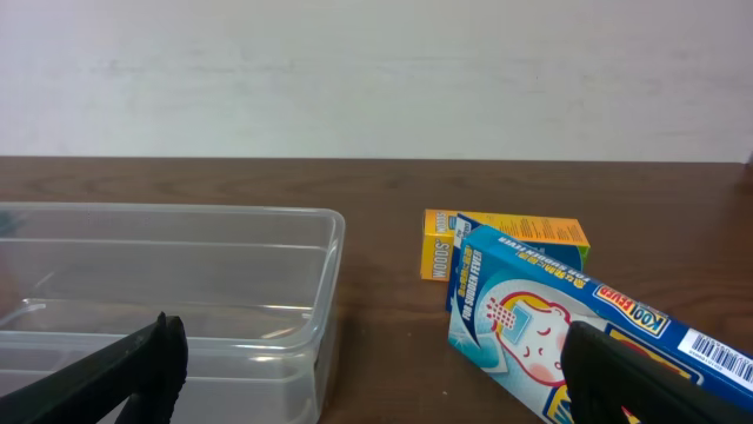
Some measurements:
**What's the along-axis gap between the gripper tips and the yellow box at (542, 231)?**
about 22.6 centimeters

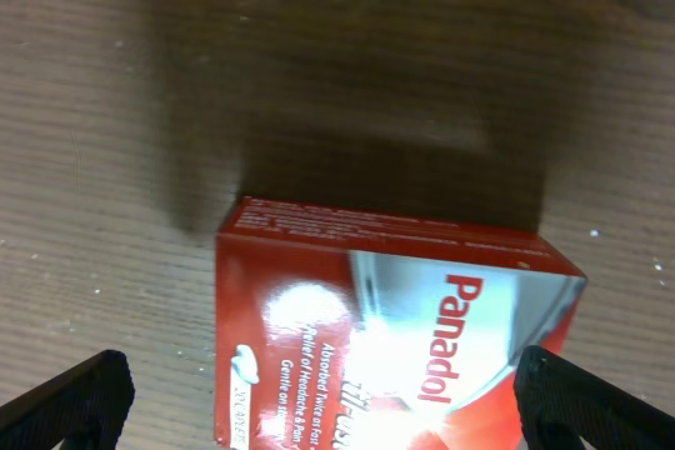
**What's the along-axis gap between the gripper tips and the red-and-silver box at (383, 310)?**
about 0.6 centimeters

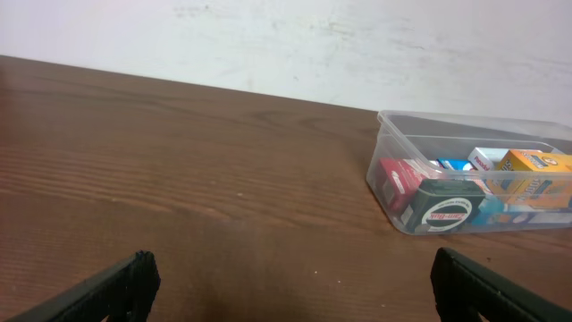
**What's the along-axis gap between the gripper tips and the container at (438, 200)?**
about 17.8 centimeters

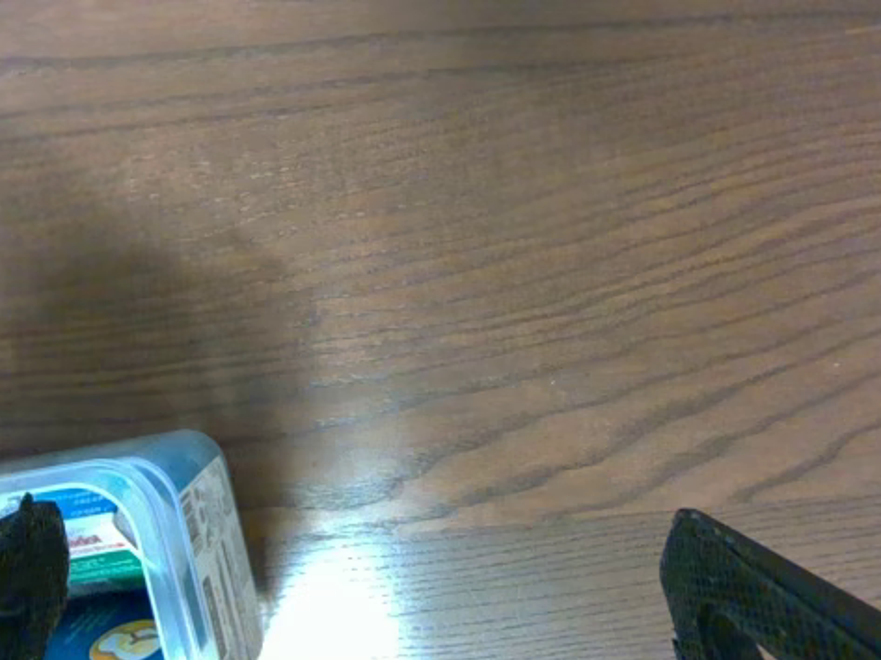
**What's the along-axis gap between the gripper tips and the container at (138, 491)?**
about 7.7 centimeters

